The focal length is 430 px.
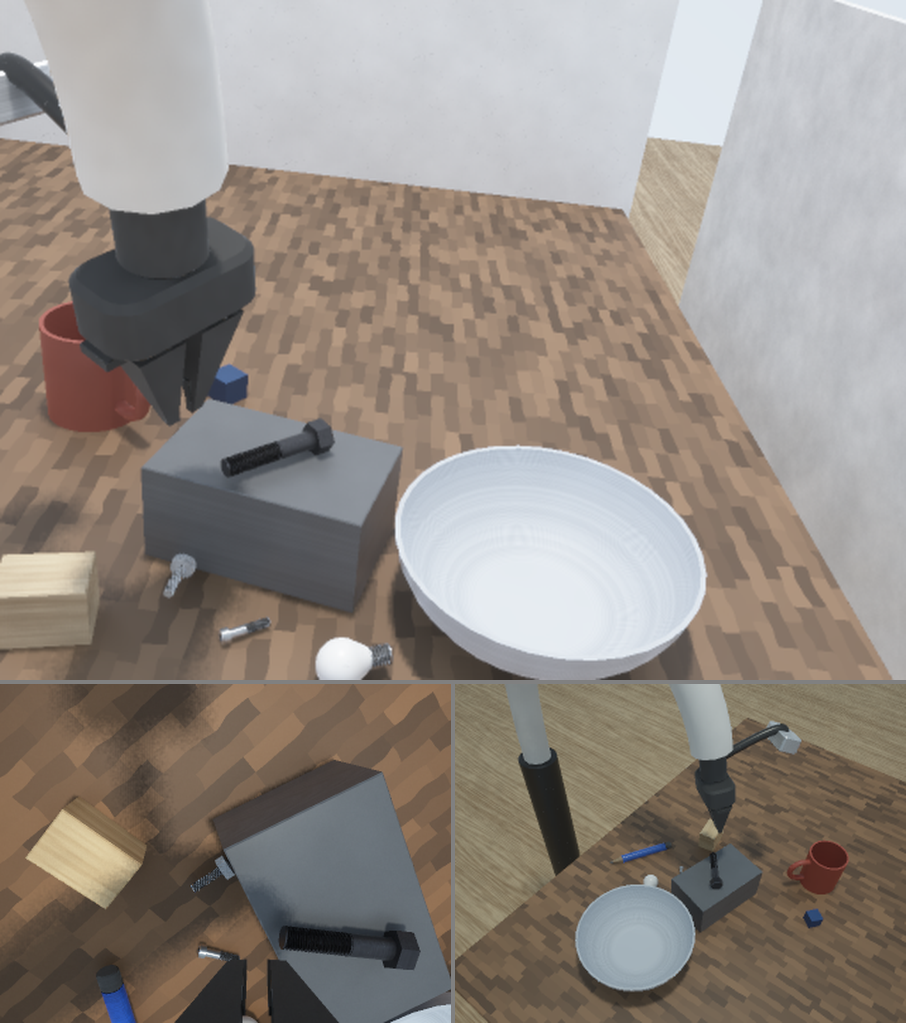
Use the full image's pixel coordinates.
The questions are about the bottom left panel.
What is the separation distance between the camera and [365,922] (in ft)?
0.716

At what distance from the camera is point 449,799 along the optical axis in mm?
276

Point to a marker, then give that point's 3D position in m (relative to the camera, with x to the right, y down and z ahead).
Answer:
(121, 1016), at (-0.067, 0.106, 0.281)

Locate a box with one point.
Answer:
(336, 883)

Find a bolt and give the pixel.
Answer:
[354,944]

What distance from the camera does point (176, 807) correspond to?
259 millimetres

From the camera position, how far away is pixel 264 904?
0.209 meters

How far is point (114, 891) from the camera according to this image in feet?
0.754

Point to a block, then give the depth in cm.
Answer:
[89,852], 22.3 cm
